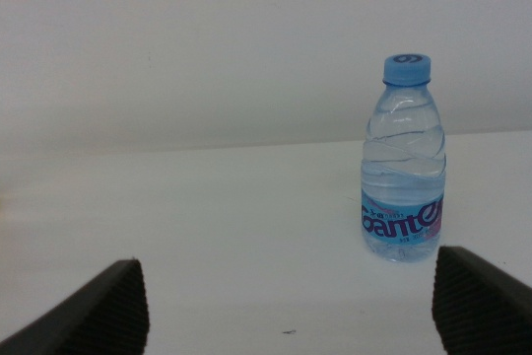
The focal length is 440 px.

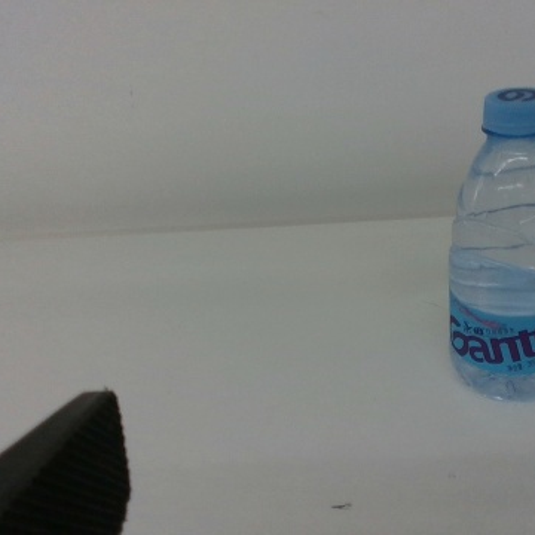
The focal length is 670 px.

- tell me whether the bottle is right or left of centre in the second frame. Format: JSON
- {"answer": "right"}
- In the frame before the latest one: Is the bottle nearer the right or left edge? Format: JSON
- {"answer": "right"}
